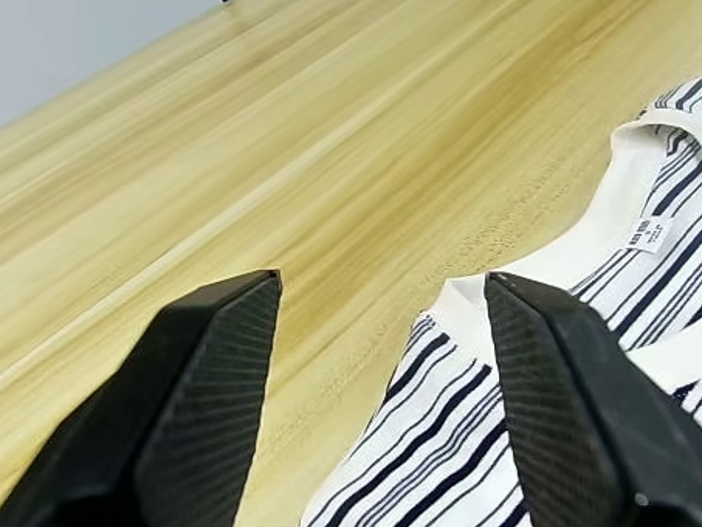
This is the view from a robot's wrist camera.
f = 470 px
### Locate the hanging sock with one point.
I can't spot any hanging sock.

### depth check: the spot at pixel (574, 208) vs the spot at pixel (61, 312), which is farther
Farther: the spot at pixel (61, 312)

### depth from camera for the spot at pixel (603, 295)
That's 0.169 metres.

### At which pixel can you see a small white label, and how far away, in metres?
(651, 233), 0.180 metres

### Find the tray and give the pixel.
I can't see the tray here.

